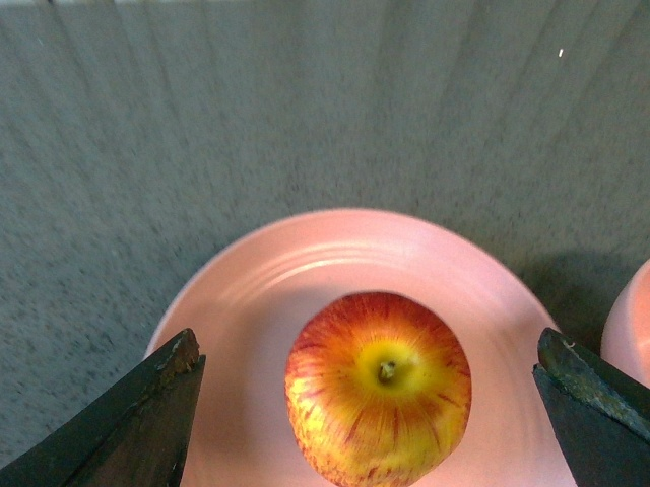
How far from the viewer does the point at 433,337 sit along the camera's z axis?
0.475ft

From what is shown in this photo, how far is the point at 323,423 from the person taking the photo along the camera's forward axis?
0.129m

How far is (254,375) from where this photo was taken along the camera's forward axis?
0.640ft

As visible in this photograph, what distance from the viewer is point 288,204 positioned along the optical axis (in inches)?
10.53

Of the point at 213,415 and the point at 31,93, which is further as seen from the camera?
the point at 31,93

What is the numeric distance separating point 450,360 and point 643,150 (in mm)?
305

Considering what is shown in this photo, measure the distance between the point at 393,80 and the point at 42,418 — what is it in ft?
1.144

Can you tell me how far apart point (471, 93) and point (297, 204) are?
20.5 centimetres

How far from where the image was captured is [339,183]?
283 millimetres

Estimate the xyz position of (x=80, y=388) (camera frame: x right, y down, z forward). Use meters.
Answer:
(-0.117, 0.067, 0.193)

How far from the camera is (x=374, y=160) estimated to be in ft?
0.980

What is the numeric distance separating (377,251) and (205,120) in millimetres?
181

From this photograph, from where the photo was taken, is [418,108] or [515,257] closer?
[515,257]

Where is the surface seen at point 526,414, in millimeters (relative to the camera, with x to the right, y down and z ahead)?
(93, 76, 185)

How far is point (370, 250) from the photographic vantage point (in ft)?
0.765

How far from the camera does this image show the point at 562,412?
0.089 meters

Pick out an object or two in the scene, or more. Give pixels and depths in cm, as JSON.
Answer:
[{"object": "apple", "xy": [378, 388], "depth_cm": 13.4}, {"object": "plate", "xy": [306, 264], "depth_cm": 22.6}]

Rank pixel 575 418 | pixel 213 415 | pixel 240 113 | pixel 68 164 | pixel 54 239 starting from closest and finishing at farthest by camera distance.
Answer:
pixel 575 418 → pixel 213 415 → pixel 54 239 → pixel 68 164 → pixel 240 113
